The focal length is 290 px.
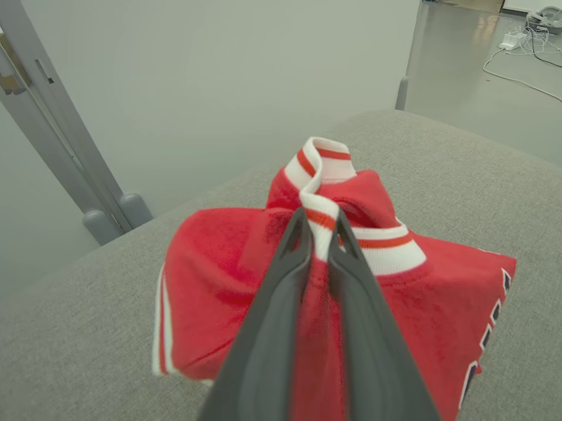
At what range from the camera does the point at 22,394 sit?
0.227 m

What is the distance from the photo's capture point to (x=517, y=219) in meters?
0.317

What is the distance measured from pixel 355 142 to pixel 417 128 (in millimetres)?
144

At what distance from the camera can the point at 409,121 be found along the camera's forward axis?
53.8 centimetres

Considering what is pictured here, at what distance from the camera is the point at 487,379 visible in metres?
0.202

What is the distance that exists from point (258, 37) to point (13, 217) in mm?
548

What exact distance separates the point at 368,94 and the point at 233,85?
47.1 cm

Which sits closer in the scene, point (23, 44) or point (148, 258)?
point (148, 258)

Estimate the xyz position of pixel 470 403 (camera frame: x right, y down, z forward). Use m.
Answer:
(0.137, 0.140, 0.192)

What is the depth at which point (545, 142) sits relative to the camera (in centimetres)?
112.1

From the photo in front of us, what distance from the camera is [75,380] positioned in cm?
23.1

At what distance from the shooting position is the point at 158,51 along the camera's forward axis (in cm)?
49.3

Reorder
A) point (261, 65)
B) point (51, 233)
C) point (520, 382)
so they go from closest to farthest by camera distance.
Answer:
point (520, 382), point (51, 233), point (261, 65)

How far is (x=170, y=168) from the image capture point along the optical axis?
0.618 meters

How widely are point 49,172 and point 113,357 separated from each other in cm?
39.7

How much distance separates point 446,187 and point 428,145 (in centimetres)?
12.4

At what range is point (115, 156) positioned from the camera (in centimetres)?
54.4

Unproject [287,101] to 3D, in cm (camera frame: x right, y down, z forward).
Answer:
(1.9, -27.6, 70.7)

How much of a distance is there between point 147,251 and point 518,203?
1.511 feet

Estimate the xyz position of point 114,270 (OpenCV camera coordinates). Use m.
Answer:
(-0.173, 0.063, 0.315)

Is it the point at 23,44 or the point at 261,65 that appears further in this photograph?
the point at 261,65

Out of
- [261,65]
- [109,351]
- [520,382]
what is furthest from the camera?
[261,65]

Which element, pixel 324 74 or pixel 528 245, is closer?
pixel 528 245
